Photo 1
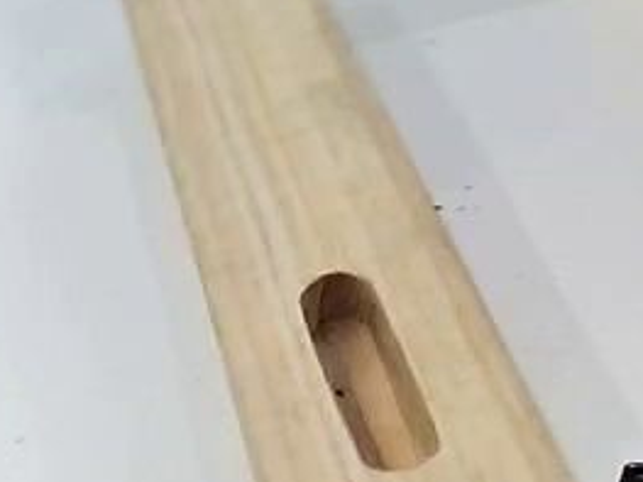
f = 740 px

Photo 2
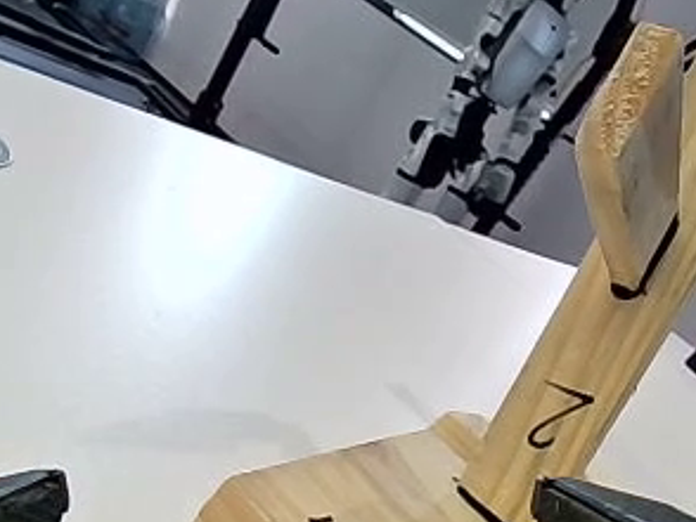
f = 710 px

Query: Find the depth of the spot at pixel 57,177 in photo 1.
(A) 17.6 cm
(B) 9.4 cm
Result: A
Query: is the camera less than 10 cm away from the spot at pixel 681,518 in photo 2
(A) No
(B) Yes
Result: B
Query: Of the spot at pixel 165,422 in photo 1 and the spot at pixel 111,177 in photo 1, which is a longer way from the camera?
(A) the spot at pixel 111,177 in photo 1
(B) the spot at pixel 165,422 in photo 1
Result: A
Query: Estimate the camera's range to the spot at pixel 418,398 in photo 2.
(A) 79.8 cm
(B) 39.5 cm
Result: B
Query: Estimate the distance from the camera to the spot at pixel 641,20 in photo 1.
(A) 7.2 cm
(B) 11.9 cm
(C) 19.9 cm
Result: C
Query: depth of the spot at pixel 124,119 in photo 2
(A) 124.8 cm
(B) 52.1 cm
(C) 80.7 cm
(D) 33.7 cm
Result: B
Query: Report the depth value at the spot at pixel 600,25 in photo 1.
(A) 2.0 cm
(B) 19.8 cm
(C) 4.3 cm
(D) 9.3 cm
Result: B
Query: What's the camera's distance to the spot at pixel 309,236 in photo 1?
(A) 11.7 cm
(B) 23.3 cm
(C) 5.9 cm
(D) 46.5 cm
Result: A
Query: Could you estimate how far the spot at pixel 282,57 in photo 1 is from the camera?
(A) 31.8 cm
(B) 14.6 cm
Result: B
